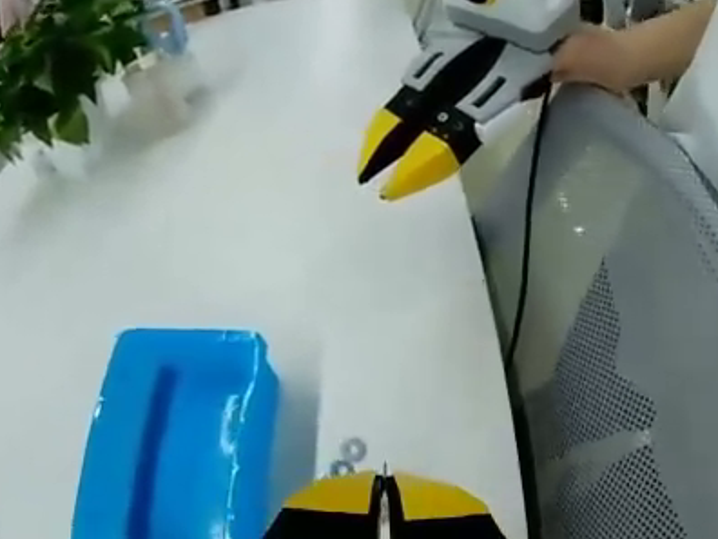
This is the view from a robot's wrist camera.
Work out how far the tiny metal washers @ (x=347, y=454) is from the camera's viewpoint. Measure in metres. 0.225
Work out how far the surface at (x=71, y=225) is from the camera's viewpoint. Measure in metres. 0.432
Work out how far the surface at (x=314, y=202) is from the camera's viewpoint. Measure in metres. 0.380
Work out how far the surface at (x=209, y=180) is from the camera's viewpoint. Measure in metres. 0.434
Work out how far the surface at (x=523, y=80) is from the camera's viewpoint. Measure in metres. 0.185
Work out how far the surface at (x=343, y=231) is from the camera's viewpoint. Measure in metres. 0.350
